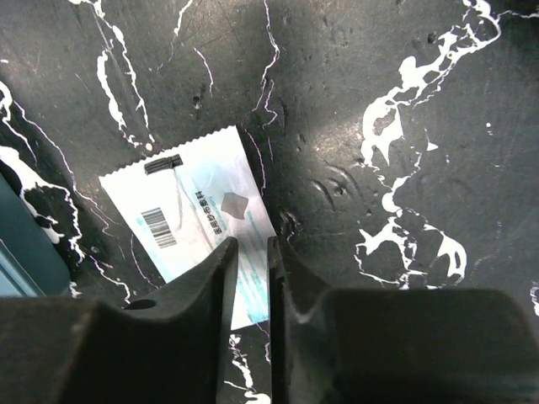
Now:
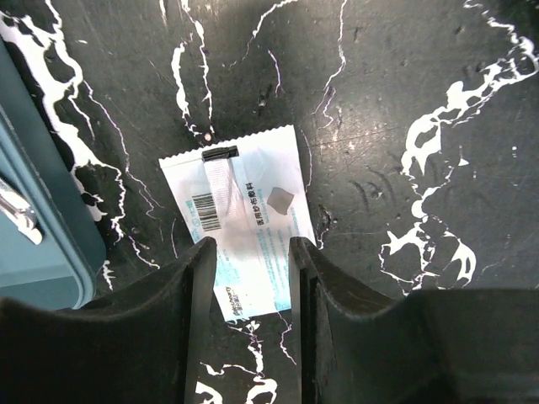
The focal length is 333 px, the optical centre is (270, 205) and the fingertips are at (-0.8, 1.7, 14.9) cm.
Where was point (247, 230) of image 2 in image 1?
[205, 241]
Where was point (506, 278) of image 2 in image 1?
[504, 271]
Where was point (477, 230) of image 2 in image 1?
[461, 220]
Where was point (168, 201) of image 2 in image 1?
[121, 218]
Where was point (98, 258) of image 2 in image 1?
[59, 282]
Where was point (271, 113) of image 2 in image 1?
[210, 114]
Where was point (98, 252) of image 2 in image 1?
[59, 276]
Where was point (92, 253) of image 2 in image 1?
[50, 278]
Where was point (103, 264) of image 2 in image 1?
[69, 286]
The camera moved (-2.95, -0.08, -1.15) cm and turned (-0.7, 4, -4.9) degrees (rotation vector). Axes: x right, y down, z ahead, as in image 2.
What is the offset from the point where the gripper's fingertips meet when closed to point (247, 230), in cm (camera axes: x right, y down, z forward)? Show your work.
In image 1: (205, 241)
Lens distortion: small
Corrected for the turn = (205, 241) rotated by (0.7, -4, 4.9) degrees = (178, 231)
Parallax in x = 178 - 247 = -69 px
Pixels from centre = 178 - 270 = -92 px
Depth = (focal length * move right - pixels from centre * move ahead) / parallax = (333 * (-2.95) - (-92) * (-1.15)) / (-69) = (-982.35 - 105.8) / (-69) = -1088.15 / (-69) = 15.8 cm
Right of the camera = (x - centre x) * depth / focal length = (247 - 270) * 15.8 / 333 = -1.1 cm
Down from the camera = (y - centre y) * depth / focal length = (230 - 205) * 15.8 / 333 = 1.2 cm
Offset = (right, down, depth) - fingertips = (-1.1, 1.2, 15.8) - (-0.8, 1.7, 14.9) = (-0.3, -0.5, 0.9) cm
Between the fingers? maybe
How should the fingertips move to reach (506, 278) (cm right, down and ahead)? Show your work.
In image 1: (504, 271)
Lens distortion: small
Corrected for the turn = (504, 271) rotated by (0.7, -4, 4.9) degrees = (464, 282)
Parallax in x = 464 - 506 = -42 px
Pixels from centre = 464 - 270 = 194 px
Depth = (focal length * move right - pixels from centre * move ahead) / parallax = (333 * (-2.95) - 194 * (-1.15)) / (-42) = (-982.35 - (-223.1)) / (-42) = -759.25 / (-42) = 18.1 cm
Right of the camera ~ 13.1 cm
Down from the camera ~ 4.0 cm
Offset = (right, down, depth) - fingertips = (13.1, 4.0, 18.1) - (-0.8, 1.7, 14.9) = (13.9, 2.3, 3.2) cm
Between the fingers? no
